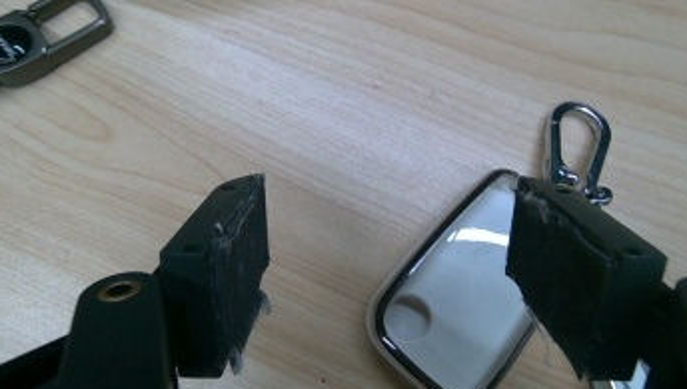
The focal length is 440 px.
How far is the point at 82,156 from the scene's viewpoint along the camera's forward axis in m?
0.14

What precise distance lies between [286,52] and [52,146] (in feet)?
0.27

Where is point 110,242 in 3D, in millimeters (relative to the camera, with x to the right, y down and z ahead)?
(-72, 15, 136)

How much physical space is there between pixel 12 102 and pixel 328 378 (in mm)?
136

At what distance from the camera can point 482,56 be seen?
0.518 ft

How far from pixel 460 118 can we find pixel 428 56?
2.6 cm

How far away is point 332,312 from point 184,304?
0.238 feet

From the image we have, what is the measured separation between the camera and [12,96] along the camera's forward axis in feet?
0.48

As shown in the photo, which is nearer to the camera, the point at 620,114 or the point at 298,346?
the point at 298,346

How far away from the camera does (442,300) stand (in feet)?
0.41

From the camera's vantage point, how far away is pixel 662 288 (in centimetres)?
6.7

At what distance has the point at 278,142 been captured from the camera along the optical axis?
146 millimetres

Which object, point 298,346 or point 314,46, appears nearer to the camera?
point 298,346

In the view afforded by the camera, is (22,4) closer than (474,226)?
No

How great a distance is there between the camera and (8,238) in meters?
0.13

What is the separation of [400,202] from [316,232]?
29 millimetres

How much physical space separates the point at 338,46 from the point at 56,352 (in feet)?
0.41

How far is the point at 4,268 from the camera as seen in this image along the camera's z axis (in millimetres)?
132

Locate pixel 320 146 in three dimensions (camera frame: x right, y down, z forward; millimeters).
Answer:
(-8, -16, 146)

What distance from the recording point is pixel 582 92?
157 millimetres

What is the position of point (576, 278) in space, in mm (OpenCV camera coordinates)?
(41, 15, 75)
